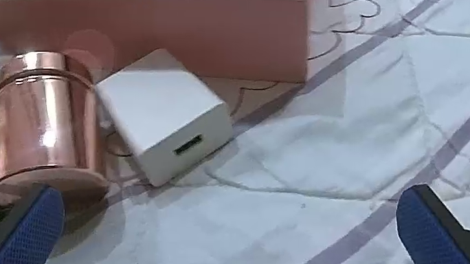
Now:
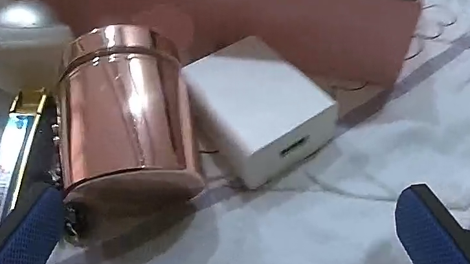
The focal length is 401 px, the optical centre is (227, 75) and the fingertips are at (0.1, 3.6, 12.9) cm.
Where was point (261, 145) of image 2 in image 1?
[150, 145]
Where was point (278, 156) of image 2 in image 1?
[173, 154]
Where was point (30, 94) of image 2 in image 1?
out of view
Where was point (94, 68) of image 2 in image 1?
[15, 89]
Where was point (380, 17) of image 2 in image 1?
[273, 18]
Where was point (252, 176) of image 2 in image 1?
[152, 174]
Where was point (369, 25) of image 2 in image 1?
[266, 27]
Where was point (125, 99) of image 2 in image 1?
[36, 113]
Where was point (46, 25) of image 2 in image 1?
out of view
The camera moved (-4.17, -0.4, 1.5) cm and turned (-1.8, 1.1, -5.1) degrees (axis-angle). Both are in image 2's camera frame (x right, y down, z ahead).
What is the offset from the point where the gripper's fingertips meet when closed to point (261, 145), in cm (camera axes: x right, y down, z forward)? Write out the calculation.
Same point in image 1: (150, 145)
Lens distortion: small
With the camera's turn undone = (150, 145) rotated by (1.8, -1.1, 5.1) degrees = (137, 125)
Shift in x = 137 - 261 = -124 px
Pixels from centre = 137 - 227 = -90 px
Depth = (focal length * move right - pixels from centre * move ahead) / shift = (401 * (-4.17) - (-90) * 1.5) / (-124) = (-1672.17 - (-135)) / (-124) = -1537.17 / (-124) = 12.4 cm
Right of the camera = (x - centre x) * depth / focal length = (261 - 227) * 12.4 / 401 = 1.1 cm
Down from the camera = (y - centre y) * depth / focal length = (145 - 75) * 12.4 / 401 = 2.2 cm
Offset = (right, down, depth) - fingertips = (1.1, 2.2, 12.4) - (0.1, 3.6, 12.9) = (1.0, -1.4, -0.5) cm
Between the fingers? maybe
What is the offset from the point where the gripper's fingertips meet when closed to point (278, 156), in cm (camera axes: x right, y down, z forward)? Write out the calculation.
Same point in image 1: (173, 154)
Lens distortion: small
With the camera's turn undone = (173, 154) rotated by (1.8, -1.1, 5.1) degrees = (159, 136)
Shift in x = 159 - 278 = -119 px
Pixels from centre = 159 - 227 = -68 px
Depth = (focal length * move right - pixels from centre * move ahead) / shift = (401 * (-4.17) - (-68) * 1.5) / (-119) = (-1672.17 - (-102)) / (-119) = -1570.17 / (-119) = 13.2 cm
Right of the camera = (x - centre x) * depth / focal length = (278 - 227) * 13.2 / 401 = 1.7 cm
Down from the camera = (y - centre y) * depth / focal length = (156 - 75) * 13.2 / 401 = 2.7 cm
Offset = (right, down, depth) - fingertips = (1.7, 2.7, 13.2) - (0.1, 3.6, 12.9) = (1.6, -0.9, 0.3) cm
Between the fingers? maybe
